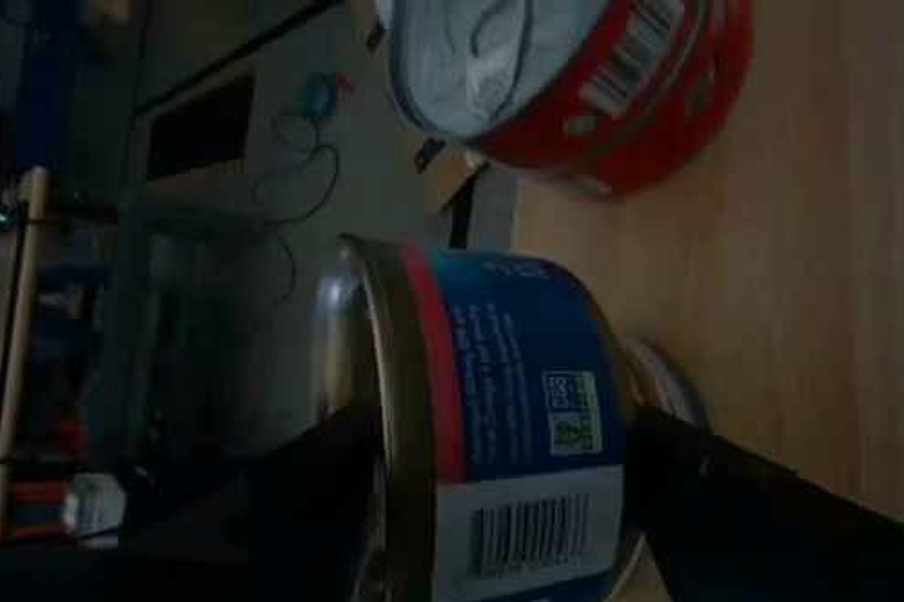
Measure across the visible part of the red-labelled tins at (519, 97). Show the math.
Actual size ≈ 9.5 cm
Endpoints: (396, 97), (734, 97)
Size in pixels = 734 − 396 = 338 px
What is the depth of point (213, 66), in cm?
309.6
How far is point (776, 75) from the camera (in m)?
0.158
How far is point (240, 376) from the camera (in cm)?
245.6
